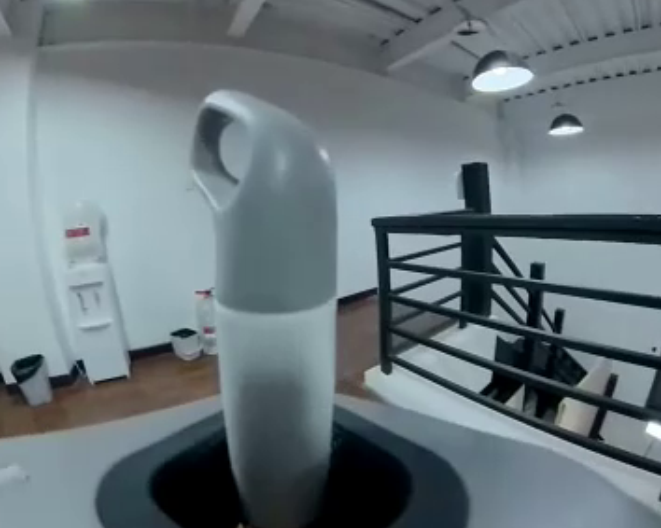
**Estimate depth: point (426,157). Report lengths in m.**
Approximately 3.582 m.

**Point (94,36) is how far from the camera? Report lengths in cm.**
Approximately 133.5 cm.

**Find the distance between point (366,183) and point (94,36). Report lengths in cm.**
Approximately 292.5 cm.

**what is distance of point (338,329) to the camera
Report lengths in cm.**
Approximately 251.7 cm.

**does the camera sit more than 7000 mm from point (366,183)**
No.

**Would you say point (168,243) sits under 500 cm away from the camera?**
Yes.

